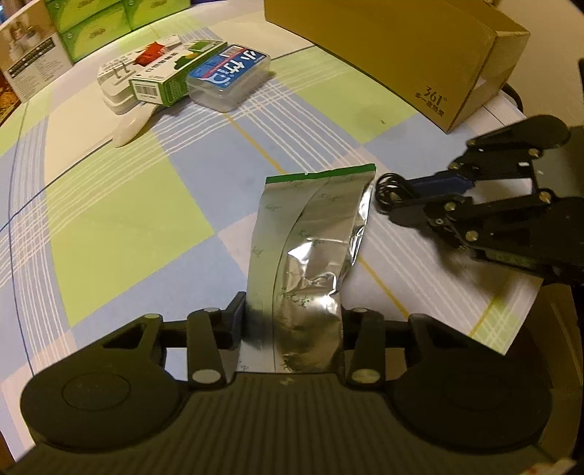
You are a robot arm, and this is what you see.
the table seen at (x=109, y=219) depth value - 19.4 centimeters.
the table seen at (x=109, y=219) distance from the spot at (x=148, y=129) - 10.4 centimeters.
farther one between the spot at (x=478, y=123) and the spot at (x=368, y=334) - The spot at (x=478, y=123).
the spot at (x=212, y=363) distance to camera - 6.7 centimeters.
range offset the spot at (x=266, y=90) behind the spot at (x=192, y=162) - 4.1 centimeters.
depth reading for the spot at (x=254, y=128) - 23.4 centimeters.
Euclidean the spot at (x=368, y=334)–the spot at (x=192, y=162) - 19.7 centimeters.
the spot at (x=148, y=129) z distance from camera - 23.8 centimeters.
